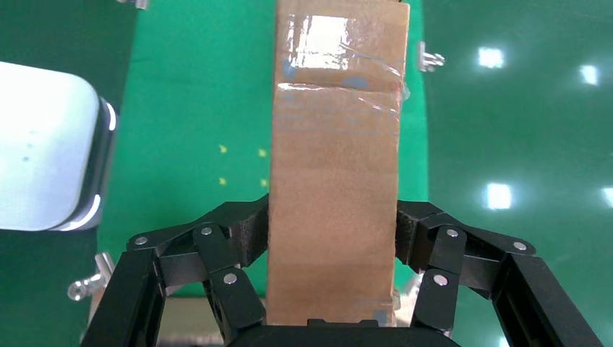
- Depth check: is the spot at column 541, row 94 in front of the box at column 333, row 181 from the camera's point of view? (Y/N)
- N
- i need the depth for the spot at column 379, row 149
I need it in centimetres.
- 12.3 cm
- I want to know how far the spot at column 424, row 73 is from the camera. I need it in centimetres.
- 66.7 cm
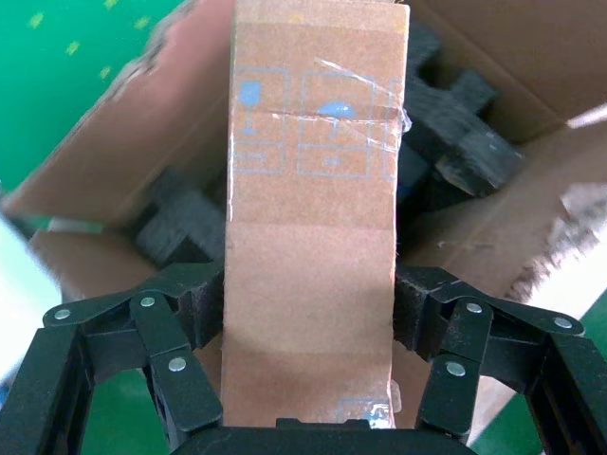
- Depth check: is the carton at column 149, row 133 in front of the spot at column 2, row 30 from the camera's point of view? (Y/N)
- Y
- i need the depth for the box at column 312, row 238
I need it in centimetres.
- 12.3 cm
- I want to know how far the spot at column 278, row 79 is from the camera. I need it in centimetres.
- 12.0 cm
